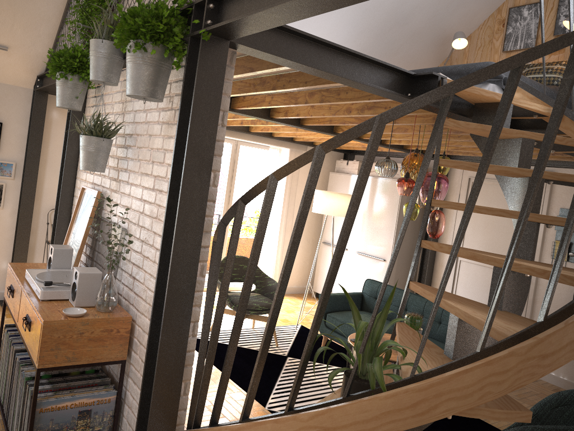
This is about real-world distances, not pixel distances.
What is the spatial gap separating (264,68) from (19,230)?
3.95 metres

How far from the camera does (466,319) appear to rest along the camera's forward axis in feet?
6.90

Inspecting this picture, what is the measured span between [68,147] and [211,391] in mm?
2255

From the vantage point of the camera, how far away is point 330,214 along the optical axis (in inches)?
233

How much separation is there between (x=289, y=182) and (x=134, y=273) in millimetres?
5004

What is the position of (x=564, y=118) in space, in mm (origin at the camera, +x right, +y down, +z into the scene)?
(1797, -489, 3212)

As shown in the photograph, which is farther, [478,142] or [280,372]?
[280,372]

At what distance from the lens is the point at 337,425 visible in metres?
1.76

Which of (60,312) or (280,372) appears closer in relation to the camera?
(60,312)

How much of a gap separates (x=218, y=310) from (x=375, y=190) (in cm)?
498

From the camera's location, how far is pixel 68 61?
348cm

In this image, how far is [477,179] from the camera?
174 centimetres

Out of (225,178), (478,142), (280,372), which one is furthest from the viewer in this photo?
(225,178)

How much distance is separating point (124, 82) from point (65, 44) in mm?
794

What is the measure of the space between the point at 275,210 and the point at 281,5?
19.3 feet

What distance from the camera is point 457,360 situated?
5.68 ft

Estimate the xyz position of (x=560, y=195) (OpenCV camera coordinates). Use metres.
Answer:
(3.05, 0.01, 5.54)

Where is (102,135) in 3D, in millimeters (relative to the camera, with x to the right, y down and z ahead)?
(-1073, -342, 2894)

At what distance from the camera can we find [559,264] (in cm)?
177

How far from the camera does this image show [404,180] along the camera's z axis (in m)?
3.83

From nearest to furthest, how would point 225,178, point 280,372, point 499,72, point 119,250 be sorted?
point 499,72
point 119,250
point 280,372
point 225,178

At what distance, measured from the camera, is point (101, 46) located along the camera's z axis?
2832mm

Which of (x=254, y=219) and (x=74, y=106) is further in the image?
(x=254, y=219)
